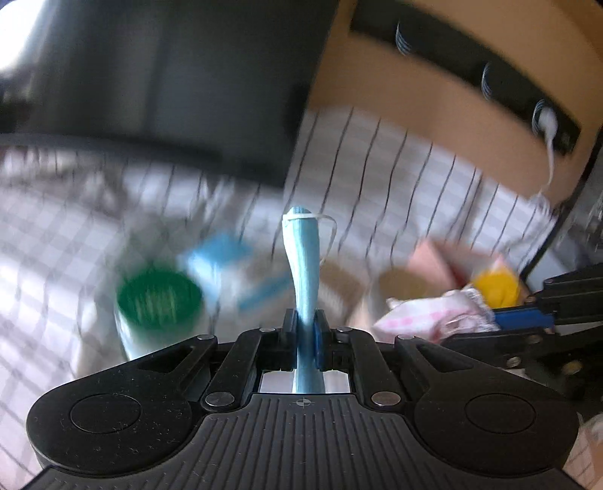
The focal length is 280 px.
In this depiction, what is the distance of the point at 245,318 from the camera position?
0.256 metres

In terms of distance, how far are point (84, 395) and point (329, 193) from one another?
0.369 meters

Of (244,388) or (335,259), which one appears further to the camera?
(335,259)

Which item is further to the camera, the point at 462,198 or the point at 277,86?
the point at 462,198

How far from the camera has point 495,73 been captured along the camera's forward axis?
0.966 ft

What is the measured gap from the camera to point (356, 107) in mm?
376

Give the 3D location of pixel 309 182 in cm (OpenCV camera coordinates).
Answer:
(1.0, -9.0, 38.8)

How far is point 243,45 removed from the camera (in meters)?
0.222

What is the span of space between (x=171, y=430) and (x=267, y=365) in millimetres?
56

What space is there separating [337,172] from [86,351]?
374 millimetres

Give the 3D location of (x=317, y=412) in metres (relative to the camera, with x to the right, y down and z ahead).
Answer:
(0.003, 0.036, 0.054)

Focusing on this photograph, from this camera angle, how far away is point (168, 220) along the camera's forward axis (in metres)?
0.302

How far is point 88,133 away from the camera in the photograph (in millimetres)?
263

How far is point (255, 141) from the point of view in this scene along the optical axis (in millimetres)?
279

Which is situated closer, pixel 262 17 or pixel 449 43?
pixel 262 17

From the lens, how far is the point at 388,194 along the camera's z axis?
40.8 centimetres

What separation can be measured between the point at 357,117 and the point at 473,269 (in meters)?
0.318

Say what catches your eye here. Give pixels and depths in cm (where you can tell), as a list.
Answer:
- green-lidded jar [160, 301]: 17.1 cm
- dark monitor [169, 87]: 24.2 cm
- blue-and-white box [222, 264]: 26.5 cm
- folded blue face mask [303, 256]
